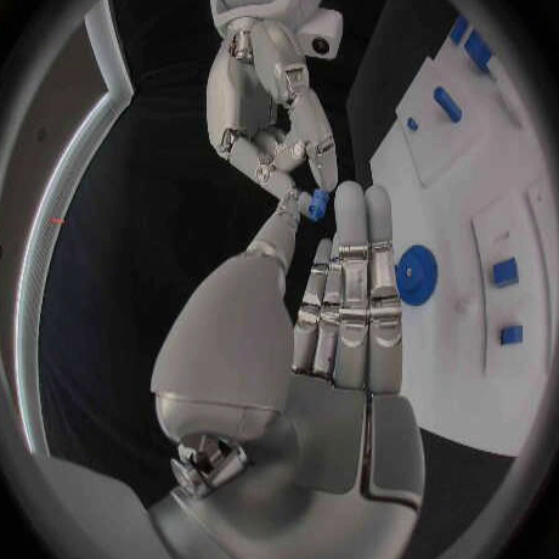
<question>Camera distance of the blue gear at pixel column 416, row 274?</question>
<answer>6.1 inches</answer>
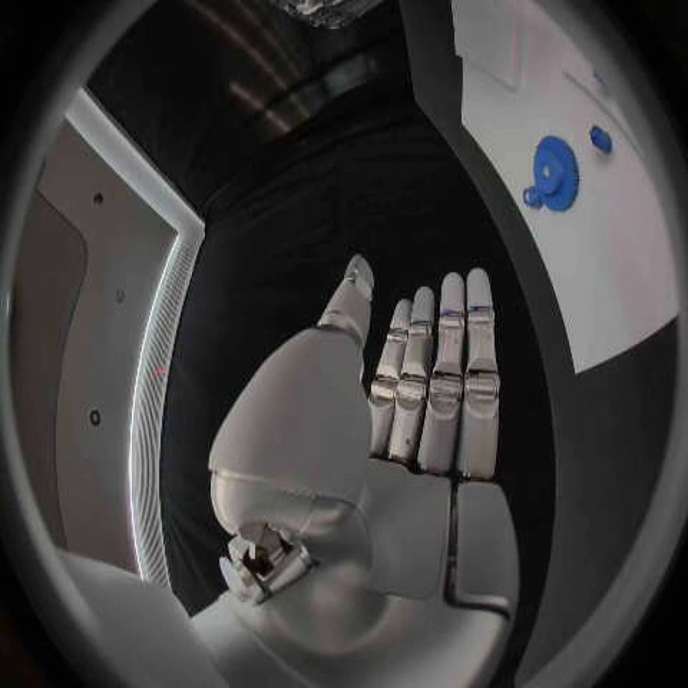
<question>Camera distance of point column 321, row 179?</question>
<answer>35.3 inches</answer>
